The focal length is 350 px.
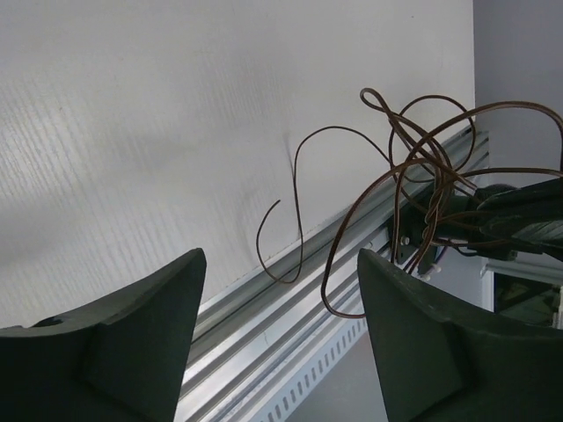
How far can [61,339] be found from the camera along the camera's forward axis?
0.053m

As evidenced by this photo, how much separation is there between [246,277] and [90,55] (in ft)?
0.629

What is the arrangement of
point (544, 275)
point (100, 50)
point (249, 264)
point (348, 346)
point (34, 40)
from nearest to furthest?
point (34, 40) → point (100, 50) → point (249, 264) → point (348, 346) → point (544, 275)

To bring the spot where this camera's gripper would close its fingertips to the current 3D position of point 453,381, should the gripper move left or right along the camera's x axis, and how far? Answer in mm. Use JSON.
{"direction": "right", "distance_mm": 33}

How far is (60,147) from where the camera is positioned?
0.619ft

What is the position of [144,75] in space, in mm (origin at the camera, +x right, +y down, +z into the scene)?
(-88, -89, 216)

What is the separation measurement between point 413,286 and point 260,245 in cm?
20.9

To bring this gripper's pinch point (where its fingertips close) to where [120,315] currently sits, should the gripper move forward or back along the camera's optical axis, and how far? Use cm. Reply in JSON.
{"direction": "back", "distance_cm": 7.2}

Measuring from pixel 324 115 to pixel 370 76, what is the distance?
0.312ft

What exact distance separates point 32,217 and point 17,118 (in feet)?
0.169

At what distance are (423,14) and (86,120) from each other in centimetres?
45.3

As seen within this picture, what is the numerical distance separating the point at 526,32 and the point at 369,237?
0.496 metres

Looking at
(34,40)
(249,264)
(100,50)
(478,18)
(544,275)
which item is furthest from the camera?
(544,275)

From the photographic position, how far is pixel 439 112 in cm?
52.3

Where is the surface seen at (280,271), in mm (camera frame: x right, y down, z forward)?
(-3, 51, 322)

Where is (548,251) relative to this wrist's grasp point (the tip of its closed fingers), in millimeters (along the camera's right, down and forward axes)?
(122, -1, 5)

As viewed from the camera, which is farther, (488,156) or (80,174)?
(488,156)

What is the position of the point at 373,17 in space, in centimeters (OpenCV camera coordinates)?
(10.0, -22.1, 37.9)

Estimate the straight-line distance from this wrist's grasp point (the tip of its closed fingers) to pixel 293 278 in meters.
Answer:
0.191

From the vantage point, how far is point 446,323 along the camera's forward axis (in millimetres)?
71

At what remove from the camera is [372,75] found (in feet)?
1.277

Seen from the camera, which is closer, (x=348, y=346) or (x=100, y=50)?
(x=100, y=50)

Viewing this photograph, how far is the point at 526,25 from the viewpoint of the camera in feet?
1.932

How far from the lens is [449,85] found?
540 millimetres

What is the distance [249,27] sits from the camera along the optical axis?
0.267 metres

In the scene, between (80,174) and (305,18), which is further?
(305,18)

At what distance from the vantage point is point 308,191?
1.101ft
